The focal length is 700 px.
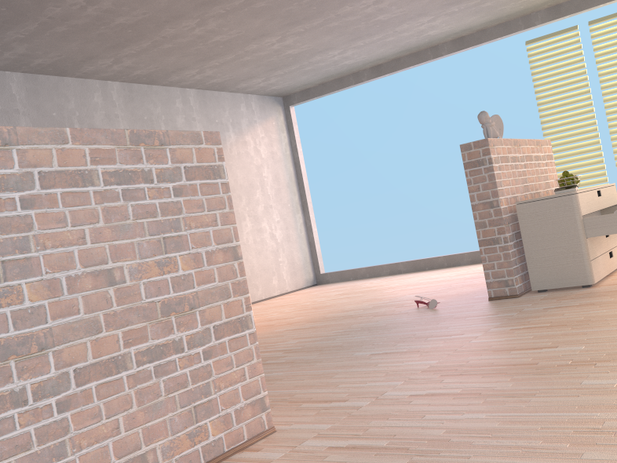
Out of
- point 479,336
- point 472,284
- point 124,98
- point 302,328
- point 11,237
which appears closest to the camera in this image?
point 11,237

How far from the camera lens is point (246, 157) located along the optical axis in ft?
27.0

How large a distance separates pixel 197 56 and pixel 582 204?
376 centimetres

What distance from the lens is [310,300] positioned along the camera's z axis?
6.99 meters

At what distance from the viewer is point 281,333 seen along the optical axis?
16.3 feet

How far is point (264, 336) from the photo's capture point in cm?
496

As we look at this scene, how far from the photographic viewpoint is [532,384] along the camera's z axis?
2379 mm

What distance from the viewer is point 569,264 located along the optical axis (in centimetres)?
439

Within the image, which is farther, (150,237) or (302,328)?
(302,328)

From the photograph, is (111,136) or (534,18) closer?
(111,136)

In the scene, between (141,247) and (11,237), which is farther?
(141,247)

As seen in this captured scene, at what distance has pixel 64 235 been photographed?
187 centimetres

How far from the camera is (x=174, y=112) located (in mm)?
7397

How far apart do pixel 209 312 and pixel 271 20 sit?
13.3 feet

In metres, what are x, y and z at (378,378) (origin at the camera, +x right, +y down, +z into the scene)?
(0.30, 0.62, 2.93)

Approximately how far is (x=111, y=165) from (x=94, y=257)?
0.91 feet

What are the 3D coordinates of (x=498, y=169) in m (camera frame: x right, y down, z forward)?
(1.25, -0.41, 4.56)

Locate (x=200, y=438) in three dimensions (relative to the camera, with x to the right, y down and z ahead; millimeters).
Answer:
(-329, 630, 2141)

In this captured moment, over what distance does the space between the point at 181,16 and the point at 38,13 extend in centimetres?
105

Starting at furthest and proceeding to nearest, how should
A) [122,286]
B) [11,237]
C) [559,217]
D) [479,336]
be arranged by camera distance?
[559,217]
[479,336]
[122,286]
[11,237]

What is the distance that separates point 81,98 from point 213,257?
471cm

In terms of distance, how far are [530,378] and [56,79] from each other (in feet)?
17.2

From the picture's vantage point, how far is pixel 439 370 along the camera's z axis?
2871 millimetres
